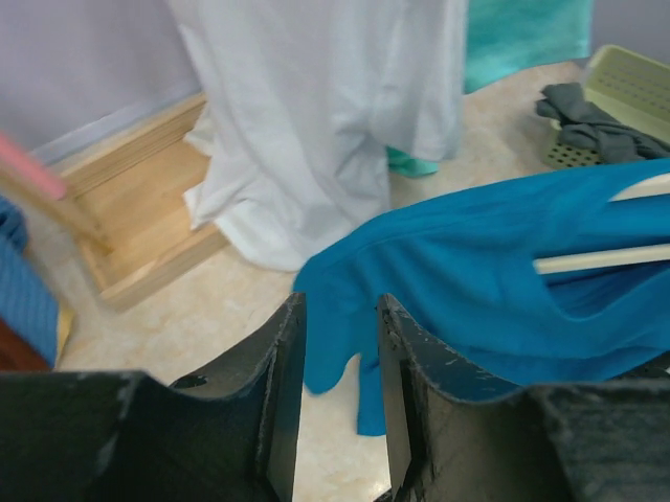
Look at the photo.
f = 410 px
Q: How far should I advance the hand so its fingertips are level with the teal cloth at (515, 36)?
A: about 32.8 cm
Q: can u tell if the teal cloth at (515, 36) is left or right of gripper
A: right
